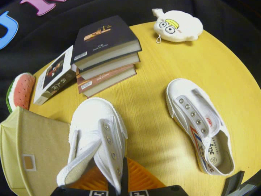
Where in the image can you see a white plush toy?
(177, 25)

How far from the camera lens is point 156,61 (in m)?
0.344

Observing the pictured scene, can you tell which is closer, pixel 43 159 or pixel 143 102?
pixel 43 159

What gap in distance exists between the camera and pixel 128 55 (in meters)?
0.266

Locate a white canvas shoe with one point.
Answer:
(97, 129)

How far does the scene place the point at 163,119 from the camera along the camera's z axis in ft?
0.847

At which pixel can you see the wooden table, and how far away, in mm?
(152,137), 247 mm

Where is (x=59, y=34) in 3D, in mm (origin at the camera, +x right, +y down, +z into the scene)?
(-377, -434, 494)

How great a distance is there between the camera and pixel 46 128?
0.704ft

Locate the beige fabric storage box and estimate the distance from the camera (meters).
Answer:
(32, 151), 0.147 meters

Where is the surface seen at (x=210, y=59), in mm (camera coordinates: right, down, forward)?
(251, -147, 293)

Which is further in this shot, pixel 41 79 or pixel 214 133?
pixel 41 79

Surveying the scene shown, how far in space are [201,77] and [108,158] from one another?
312mm

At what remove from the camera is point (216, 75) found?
26.6 cm

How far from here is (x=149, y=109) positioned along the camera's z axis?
27.9 cm

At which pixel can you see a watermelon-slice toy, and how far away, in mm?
(21, 90), 393 mm

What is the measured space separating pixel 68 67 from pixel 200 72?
38.5cm

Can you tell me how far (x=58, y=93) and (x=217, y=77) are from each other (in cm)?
53.8

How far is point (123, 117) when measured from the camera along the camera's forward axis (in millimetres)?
288

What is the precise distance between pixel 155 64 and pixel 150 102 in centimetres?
14.3

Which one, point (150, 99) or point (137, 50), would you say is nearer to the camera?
point (137, 50)

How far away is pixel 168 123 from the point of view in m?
0.251
